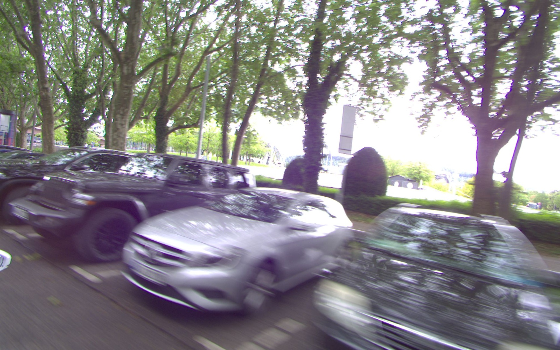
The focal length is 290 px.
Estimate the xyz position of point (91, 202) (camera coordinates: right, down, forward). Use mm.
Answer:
(-2649, 263, 4018)

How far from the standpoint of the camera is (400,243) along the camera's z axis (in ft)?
12.9

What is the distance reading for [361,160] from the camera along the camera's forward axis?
15.7 meters

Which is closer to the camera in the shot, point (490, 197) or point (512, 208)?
point (512, 208)

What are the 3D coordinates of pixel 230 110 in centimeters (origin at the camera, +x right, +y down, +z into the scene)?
(-160, -219, 903)

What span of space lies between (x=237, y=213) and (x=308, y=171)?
11117mm

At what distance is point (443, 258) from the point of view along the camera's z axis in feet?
14.7

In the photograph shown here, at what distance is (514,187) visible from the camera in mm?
5442

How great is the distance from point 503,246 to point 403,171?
234ft

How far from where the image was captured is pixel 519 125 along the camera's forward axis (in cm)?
524

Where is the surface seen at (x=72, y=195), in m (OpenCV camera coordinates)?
(-3.08, 0.19, 4.24)

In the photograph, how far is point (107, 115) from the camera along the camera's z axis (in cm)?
2613

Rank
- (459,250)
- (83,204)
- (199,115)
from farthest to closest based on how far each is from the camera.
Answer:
1. (199,115)
2. (83,204)
3. (459,250)

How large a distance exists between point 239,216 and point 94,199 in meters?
2.06

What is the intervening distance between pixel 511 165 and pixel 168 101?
25.1 meters

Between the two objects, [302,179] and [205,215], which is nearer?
[205,215]

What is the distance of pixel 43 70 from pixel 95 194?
664 inches

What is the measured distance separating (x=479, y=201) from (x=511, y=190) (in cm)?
684

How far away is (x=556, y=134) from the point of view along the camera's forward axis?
12.5 meters

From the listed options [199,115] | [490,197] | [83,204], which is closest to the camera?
[83,204]

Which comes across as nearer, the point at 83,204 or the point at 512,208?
the point at 83,204

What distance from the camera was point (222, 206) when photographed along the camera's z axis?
15.1ft

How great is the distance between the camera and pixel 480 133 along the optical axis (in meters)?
11.3
